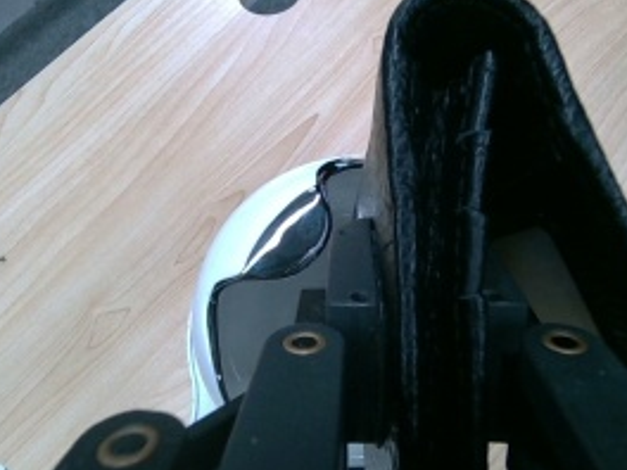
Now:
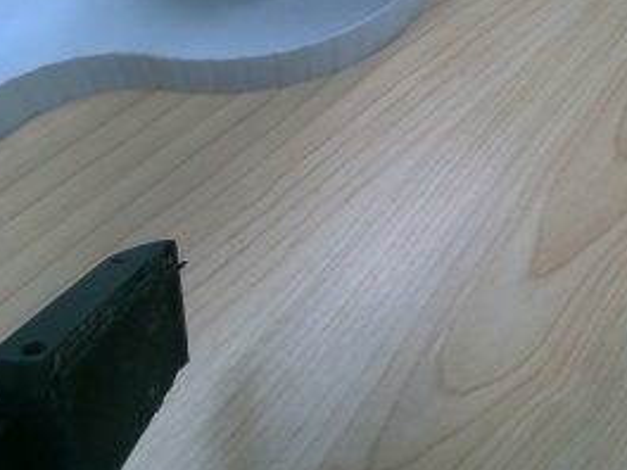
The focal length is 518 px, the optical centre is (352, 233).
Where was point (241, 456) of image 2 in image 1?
out of view
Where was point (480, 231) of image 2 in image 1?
out of view
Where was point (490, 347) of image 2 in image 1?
out of view
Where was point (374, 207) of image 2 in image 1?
out of view
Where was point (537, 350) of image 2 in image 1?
out of view
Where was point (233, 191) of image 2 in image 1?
out of view
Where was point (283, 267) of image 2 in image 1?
out of view
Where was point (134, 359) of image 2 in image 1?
on the gripper
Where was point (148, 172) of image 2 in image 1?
out of view
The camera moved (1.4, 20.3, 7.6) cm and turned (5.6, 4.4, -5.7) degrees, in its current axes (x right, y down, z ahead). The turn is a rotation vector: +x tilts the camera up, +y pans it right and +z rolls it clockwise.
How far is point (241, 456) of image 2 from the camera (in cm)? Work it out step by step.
Match in image 1: out of view, so can't triangulate
Depth by eye: about 12.4 cm
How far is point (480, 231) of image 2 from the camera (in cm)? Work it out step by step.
Match in image 1: out of view, so can't triangulate
Depth by eye: about 15.4 cm
